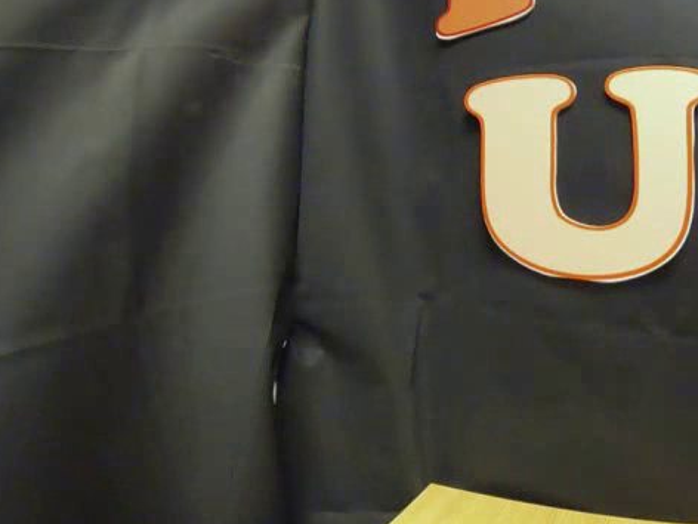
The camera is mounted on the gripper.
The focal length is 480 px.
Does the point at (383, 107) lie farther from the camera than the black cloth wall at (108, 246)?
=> yes
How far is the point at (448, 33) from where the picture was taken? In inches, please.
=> 27.5 in
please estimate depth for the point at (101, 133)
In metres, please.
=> 0.509 m
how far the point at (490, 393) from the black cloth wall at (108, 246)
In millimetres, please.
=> 564 mm
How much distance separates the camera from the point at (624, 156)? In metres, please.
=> 0.509 m
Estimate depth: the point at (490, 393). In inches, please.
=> 25.2 in
